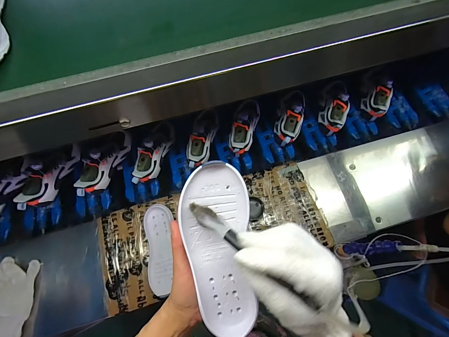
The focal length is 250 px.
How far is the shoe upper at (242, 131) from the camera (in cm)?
73.1
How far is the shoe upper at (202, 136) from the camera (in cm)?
71.1
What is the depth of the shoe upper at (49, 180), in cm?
67.3
